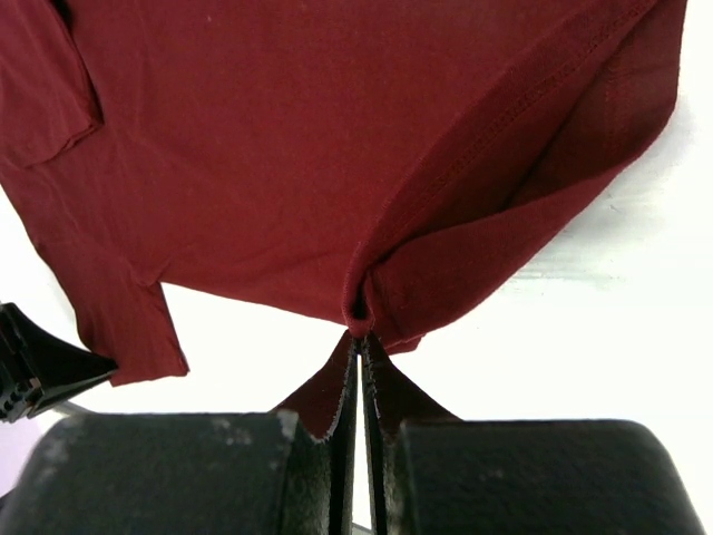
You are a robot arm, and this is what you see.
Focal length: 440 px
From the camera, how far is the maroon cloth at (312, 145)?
23.1 cm
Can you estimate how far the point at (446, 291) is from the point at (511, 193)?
4.8 cm
